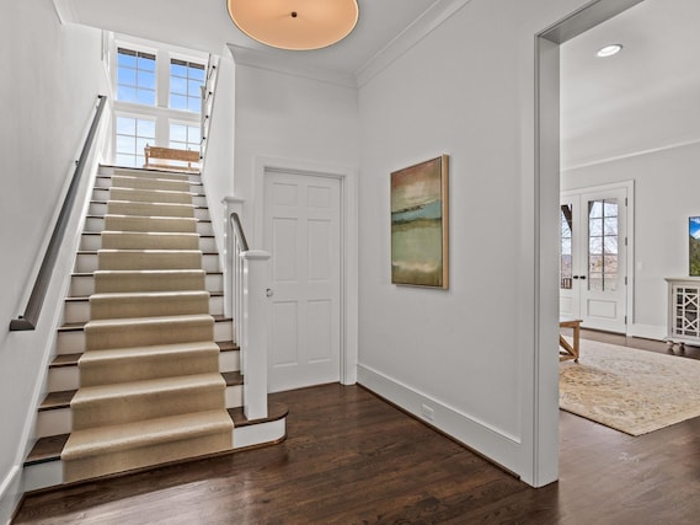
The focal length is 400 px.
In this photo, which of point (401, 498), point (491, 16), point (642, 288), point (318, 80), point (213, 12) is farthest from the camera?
point (642, 288)

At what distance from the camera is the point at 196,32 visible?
3.10 m

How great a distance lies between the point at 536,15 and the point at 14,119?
8.72 feet

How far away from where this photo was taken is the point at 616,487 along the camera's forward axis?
83.5 inches

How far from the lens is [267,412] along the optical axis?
2.60m

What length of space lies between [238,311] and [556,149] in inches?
91.0

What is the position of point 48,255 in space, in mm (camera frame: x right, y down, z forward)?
(-1650, -40, 2130)

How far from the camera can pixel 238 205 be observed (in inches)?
125

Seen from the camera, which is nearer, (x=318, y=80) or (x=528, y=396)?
(x=528, y=396)

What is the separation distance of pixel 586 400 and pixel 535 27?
2855 millimetres

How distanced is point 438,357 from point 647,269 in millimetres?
5014

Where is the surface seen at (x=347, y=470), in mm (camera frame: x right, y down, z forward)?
(-16, 1166, 2239)

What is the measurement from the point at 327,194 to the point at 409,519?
272 centimetres

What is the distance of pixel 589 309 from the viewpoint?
22.1 ft

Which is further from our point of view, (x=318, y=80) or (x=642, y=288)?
(x=642, y=288)

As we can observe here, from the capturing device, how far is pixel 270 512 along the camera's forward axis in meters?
1.87

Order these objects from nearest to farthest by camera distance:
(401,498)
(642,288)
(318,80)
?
(401,498) → (318,80) → (642,288)

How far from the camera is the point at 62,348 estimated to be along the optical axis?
2.65 meters

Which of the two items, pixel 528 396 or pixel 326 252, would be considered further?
pixel 326 252

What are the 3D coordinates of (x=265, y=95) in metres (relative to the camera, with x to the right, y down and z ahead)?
(-0.75, -1.47, 3.48)

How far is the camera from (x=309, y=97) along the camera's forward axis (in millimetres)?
3665

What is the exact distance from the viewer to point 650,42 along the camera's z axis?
10.5 ft

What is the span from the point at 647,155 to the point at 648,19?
3.96m
